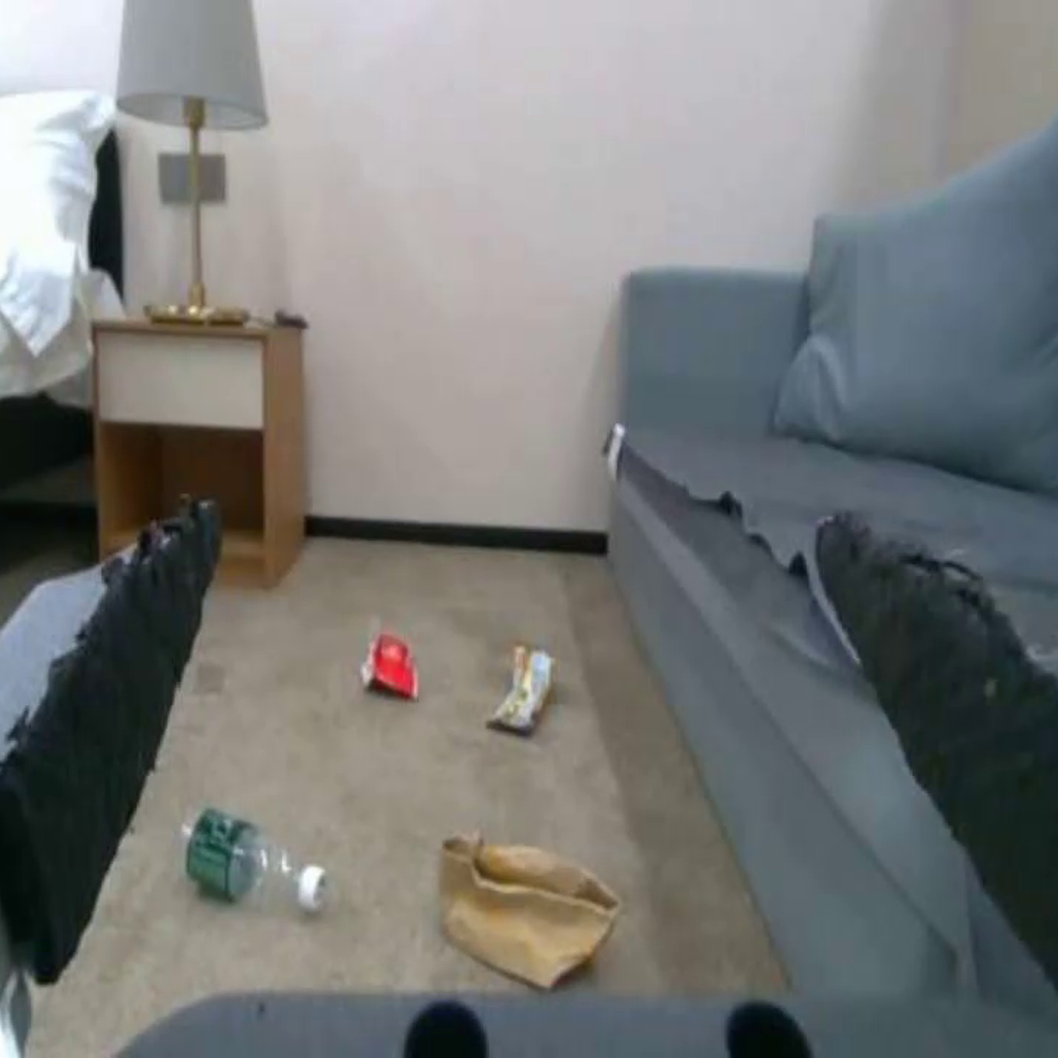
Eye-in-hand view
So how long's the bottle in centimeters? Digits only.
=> 16.7
